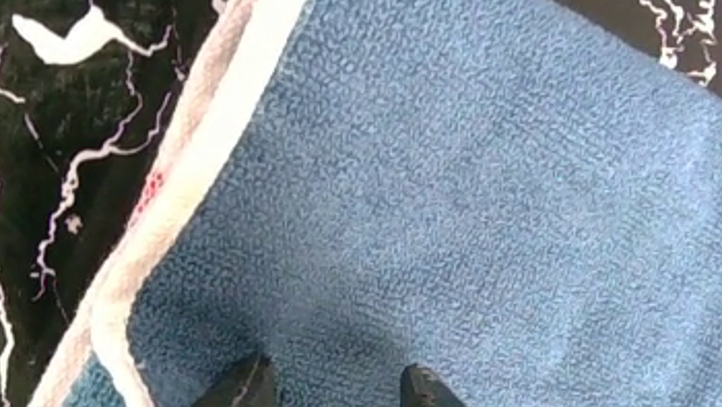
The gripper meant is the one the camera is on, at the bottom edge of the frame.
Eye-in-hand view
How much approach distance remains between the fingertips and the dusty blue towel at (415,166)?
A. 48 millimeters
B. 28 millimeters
B
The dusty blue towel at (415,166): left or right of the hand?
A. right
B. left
A
